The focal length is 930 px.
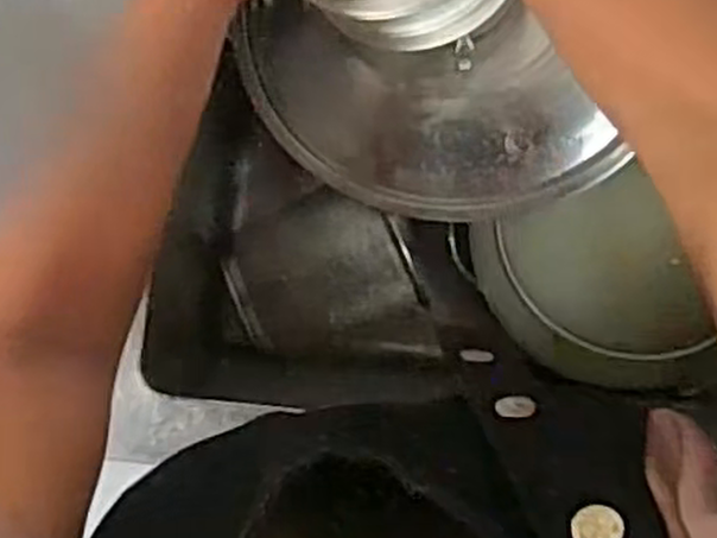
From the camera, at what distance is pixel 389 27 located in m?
0.601

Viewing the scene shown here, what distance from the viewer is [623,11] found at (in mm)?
369

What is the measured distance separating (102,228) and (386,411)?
145 mm

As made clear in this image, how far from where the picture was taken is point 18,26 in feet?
1.670

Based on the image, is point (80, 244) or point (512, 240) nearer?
point (80, 244)

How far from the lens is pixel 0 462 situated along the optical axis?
32.8 centimetres

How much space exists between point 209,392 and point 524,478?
1.326 feet

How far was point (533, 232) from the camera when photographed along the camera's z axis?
703 mm

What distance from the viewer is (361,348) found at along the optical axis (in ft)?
2.246

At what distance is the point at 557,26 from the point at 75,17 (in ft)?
0.902

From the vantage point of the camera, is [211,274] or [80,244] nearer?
[80,244]

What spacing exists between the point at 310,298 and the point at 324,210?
6.4cm

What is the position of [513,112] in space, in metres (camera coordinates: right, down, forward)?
(0.120, -0.122, 0.720)

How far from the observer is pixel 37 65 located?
1.674ft

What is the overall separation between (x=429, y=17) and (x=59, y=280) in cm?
31.9

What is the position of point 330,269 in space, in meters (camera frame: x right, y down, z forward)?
(-0.020, -0.001, 0.679)

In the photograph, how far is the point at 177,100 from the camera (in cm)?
42.2

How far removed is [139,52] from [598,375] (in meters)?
0.444

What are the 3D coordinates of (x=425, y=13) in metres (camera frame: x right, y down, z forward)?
(0.044, -0.166, 0.591)

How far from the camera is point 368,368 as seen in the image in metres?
0.687
